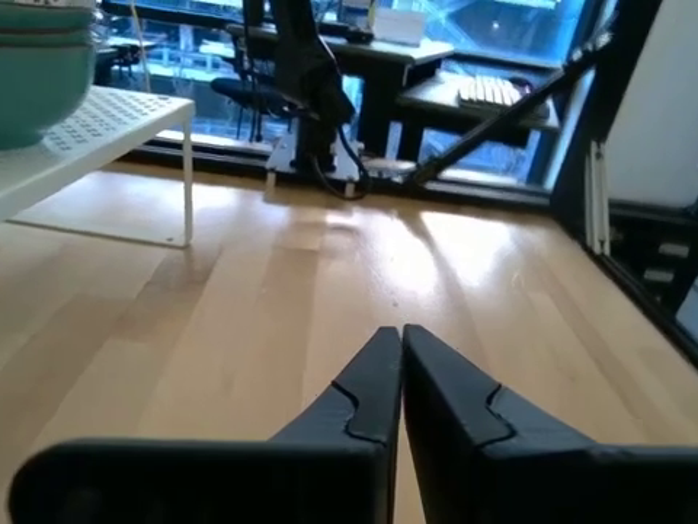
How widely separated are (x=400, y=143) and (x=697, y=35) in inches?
23.14

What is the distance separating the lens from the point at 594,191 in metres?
0.621

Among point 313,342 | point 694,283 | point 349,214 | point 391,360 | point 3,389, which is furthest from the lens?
point 694,283

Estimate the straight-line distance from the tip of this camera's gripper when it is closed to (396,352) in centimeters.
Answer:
2.1

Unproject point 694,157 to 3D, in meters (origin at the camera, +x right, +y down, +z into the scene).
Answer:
(0.512, -0.154, 0.698)

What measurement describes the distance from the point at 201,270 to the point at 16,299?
0.143 meters

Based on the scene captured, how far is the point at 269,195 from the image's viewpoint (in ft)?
2.010

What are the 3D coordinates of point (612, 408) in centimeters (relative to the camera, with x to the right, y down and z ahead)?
(19.3, 10.7, 34.3)

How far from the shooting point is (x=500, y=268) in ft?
1.709

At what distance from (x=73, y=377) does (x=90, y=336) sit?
42 mm

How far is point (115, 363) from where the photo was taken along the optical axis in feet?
1.021

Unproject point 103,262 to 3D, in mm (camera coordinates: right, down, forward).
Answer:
(-219, 1, 417)

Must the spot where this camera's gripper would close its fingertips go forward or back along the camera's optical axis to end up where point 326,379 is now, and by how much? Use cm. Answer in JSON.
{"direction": "forward", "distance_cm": 21.9}

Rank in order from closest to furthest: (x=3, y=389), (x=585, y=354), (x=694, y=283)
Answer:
(x=3, y=389) < (x=585, y=354) < (x=694, y=283)

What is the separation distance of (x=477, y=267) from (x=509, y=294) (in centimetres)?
5.7

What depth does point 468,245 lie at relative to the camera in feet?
1.838

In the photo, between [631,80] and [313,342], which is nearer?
[313,342]

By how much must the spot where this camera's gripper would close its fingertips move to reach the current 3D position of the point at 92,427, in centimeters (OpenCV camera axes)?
(-15.6, 7.4, 15.5)

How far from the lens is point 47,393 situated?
0.281 m

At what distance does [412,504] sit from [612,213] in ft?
1.943

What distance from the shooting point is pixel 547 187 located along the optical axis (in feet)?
2.314

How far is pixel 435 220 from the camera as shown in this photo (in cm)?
61.5

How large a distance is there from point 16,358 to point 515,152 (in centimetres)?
90.5

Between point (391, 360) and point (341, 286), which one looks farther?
point (341, 286)

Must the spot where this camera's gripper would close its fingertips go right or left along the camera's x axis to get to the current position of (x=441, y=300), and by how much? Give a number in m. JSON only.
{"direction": "right", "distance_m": 0.077}

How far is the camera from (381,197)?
662 millimetres

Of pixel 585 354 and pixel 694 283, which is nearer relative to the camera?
pixel 585 354
